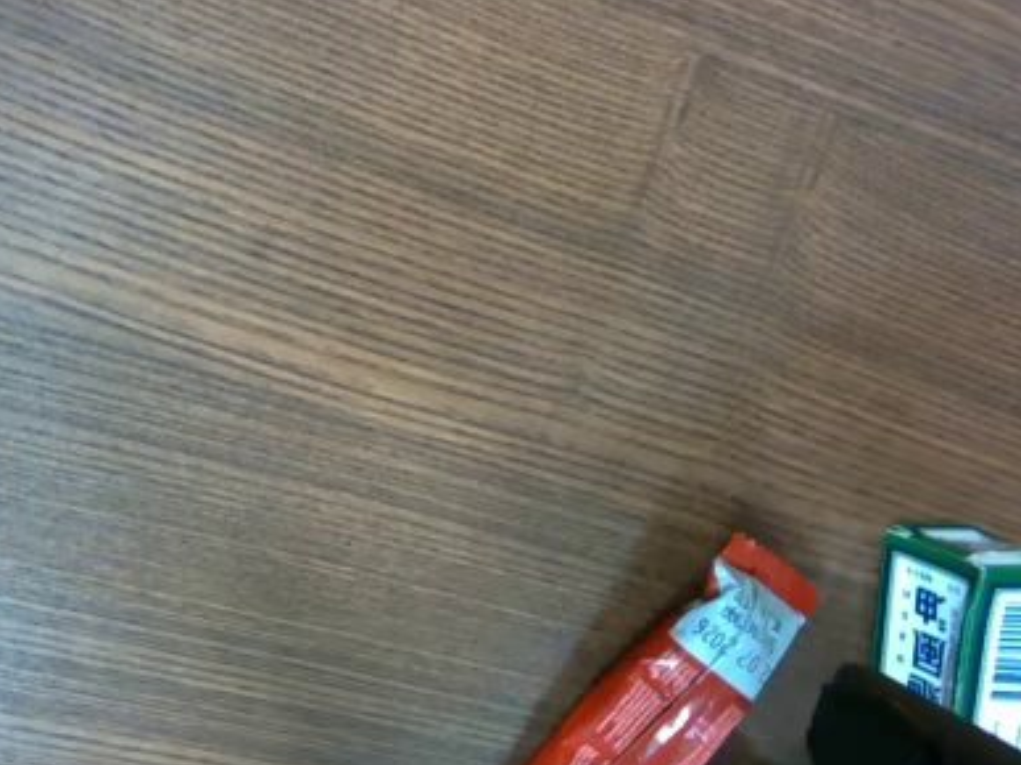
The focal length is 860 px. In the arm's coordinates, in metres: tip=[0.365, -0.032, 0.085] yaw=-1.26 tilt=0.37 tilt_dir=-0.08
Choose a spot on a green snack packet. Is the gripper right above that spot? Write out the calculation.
Green snack packet: pixel (977, 592)
Where the gripper would land: (328, 508)
Error right in the picture ≈ 0.141 m
Error up in the picture ≈ -0.015 m
Picture right, in the arm's axes = (cos(yaw), sin(yaw)) = (cos(-1.26), sin(-1.26)) = (0.306, -0.952)
Picture up, in the arm's axes = (-sin(yaw), cos(yaw)) = (0.952, 0.306)
Move = error right * picture right + error up * picture up = 0.141 * (0.306, -0.952) + (-0.015) * (0.952, 0.306) = (0.029, -0.139) m
New position = tip + move = (0.365, -0.032) + (0.029, -0.139) = (0.394, -0.171) m
Length of the move = sqrt(0.029^2 + (-0.139)^2) = 0.142 m
Lined up (within 0.02 m)? 0.142 >= 0.02, so no
